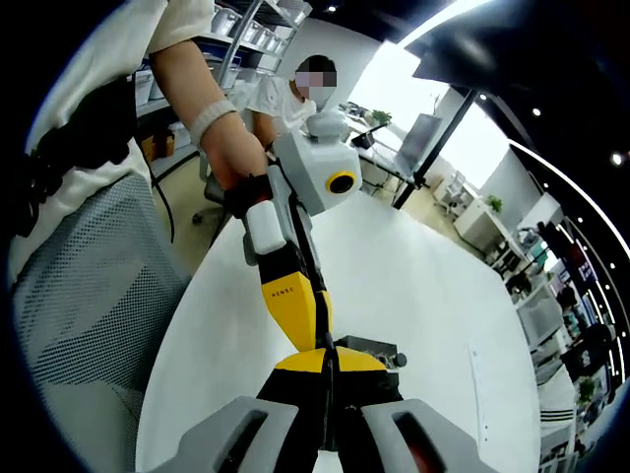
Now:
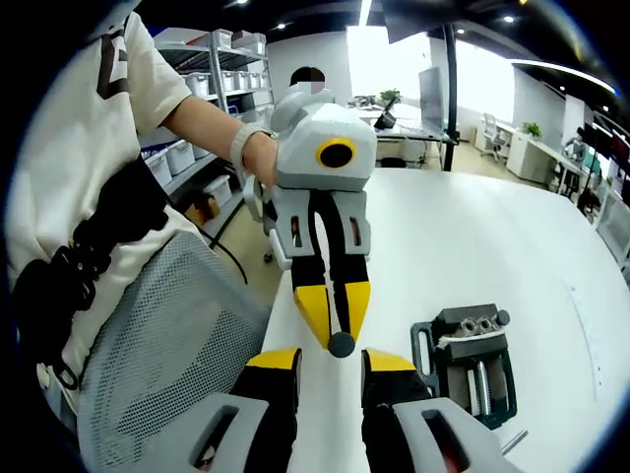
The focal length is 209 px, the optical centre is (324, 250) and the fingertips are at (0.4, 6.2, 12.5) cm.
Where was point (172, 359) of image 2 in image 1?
[88, 307]
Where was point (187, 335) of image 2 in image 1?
[107, 285]
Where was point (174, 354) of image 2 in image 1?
[91, 302]
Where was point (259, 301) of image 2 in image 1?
[178, 264]
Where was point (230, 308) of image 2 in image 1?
[152, 268]
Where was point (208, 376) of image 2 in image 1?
[117, 333]
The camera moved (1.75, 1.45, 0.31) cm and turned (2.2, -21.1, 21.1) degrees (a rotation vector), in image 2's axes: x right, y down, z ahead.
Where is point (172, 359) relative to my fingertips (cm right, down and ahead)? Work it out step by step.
In image 1: (88, 307)
Lens distortion: too large to triangulate
Estimated depth ≈ 16.7 cm
Right of the camera ≈ -17.4 cm
Down from the camera ≈ 12.4 cm
Offset = (right, down, depth) - fingertips = (-17.4, 12.4, 16.7) - (0.4, 6.2, 12.5) = (-17.8, 6.2, 4.2) cm
Is that point where the fingertips would close? no
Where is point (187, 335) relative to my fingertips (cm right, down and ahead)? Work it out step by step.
In image 1: (107, 285)
Lens distortion: too large to triangulate
Estimated depth ≈ 19.2 cm
Right of the camera ≈ -16.2 cm
Down from the camera ≈ 10.0 cm
Offset = (right, down, depth) - fingertips = (-16.2, 10.0, 19.2) - (0.4, 6.2, 12.5) = (-16.6, 3.8, 6.7) cm
Is that point where the fingertips would close? no
